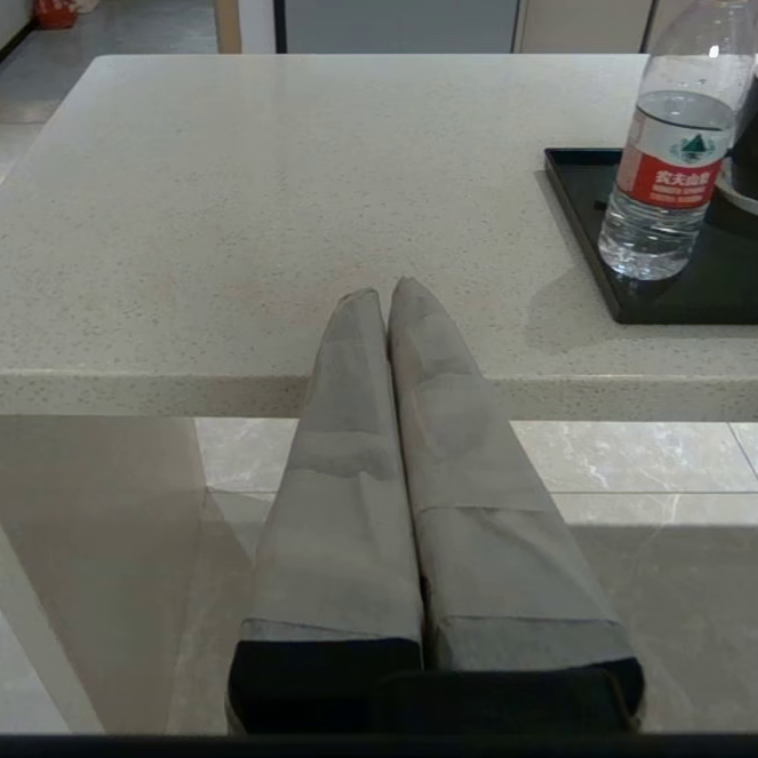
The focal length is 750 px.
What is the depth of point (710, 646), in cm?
124.5
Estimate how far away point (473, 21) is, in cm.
202.1
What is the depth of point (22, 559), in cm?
62.3
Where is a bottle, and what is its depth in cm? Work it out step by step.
Location: (699, 68)
Endpoints: (638, 98), (733, 127)
Span in pixels = sqrt((733 - 638)**2 + (127 - 98)**2) = 99 px
Physical span ~ 6.0 cm
Depth = focal length * physical span / span in pixels = 750 * 6.0 / 99 = 45.5 cm
